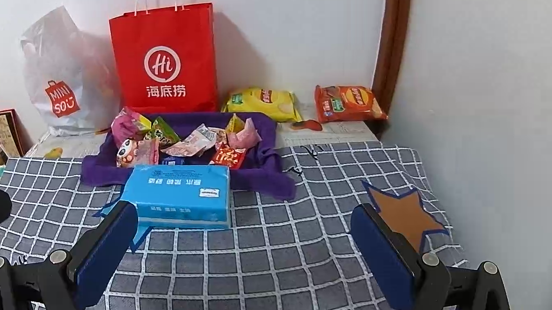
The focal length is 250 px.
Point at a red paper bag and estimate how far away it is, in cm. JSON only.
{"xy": [163, 48], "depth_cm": 49.4}
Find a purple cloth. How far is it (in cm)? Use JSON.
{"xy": [261, 173], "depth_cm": 39.8}
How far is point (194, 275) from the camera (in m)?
0.277
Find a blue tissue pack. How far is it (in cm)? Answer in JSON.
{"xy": [170, 195], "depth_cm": 32.4}
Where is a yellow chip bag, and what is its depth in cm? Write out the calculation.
Location: (274, 103)
Edge pixels: (229, 97), (295, 108)
Apparent span = sqrt((295 - 229)^2 + (108 - 97)^2) = 67 px
True span: about 16.3 cm
Depth = focal length * true span / apparent span = 250 * 16.3 / 67 = 60.8 cm
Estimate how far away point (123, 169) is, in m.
0.396
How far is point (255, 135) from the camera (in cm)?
49.6
